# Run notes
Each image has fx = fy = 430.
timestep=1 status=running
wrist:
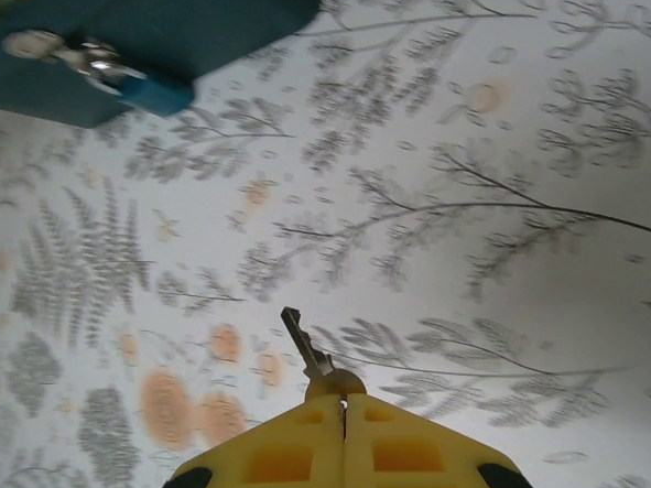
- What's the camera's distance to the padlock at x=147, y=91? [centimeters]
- About 18.8 cm from the camera.
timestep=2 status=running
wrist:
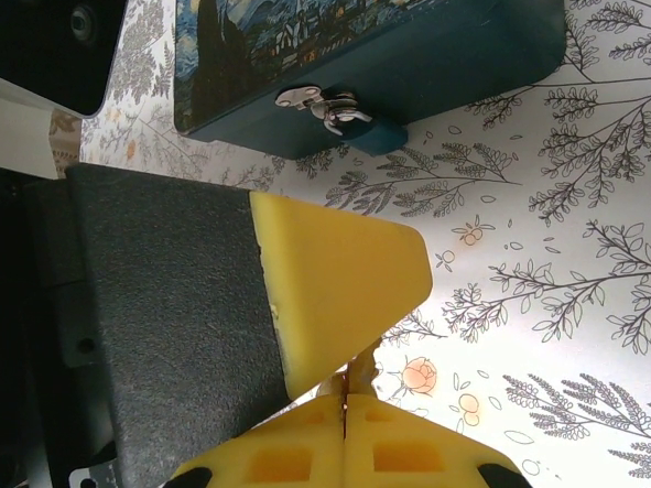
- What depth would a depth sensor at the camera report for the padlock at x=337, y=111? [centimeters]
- 19.0 cm or so.
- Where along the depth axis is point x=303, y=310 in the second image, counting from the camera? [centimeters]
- Maybe 7.1 cm.
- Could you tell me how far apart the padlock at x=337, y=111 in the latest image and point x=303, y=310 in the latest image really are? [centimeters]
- Roughly 13.8 cm in a straight line.
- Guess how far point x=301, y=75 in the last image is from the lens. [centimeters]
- Close to 16.1 cm.
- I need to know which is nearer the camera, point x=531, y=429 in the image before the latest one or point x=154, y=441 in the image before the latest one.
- It looks like point x=531, y=429 in the image before the latest one is nearer.
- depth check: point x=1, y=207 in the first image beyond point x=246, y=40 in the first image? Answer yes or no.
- Yes.
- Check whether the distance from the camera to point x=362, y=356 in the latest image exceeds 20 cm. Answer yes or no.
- No.
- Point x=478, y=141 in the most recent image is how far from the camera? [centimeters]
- About 18.7 cm.
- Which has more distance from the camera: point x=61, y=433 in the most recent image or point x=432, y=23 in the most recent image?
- Point x=432, y=23 in the most recent image is farther.
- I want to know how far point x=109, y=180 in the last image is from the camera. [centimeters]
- It's about 7.2 cm away.
